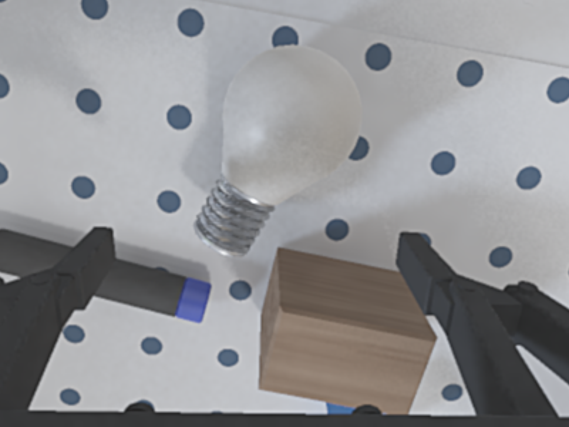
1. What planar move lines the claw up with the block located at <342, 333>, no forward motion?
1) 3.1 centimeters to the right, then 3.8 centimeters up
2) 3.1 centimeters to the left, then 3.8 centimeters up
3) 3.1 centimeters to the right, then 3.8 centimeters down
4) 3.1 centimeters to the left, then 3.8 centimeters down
3
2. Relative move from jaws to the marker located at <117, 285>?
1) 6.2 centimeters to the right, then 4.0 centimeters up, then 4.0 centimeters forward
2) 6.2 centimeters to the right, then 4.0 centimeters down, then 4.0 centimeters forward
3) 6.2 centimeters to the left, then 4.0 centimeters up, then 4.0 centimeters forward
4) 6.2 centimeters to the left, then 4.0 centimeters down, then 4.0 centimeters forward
4
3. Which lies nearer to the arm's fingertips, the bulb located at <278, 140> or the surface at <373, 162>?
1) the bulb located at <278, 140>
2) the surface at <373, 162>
1
